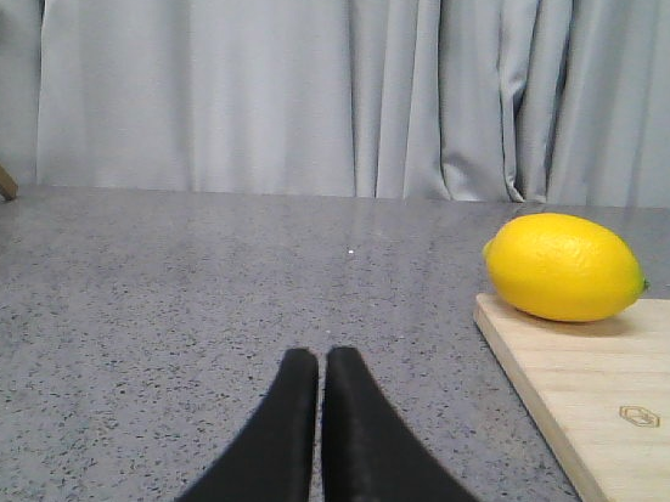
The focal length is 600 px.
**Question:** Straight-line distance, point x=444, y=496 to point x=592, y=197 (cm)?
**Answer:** They're about 75.8 cm apart.

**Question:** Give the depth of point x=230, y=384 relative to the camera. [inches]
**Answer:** About 12.7 in.

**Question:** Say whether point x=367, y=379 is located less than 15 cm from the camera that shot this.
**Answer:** yep

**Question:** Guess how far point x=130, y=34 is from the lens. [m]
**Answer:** It's about 0.649 m away.

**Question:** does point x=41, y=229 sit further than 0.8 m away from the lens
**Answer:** nope

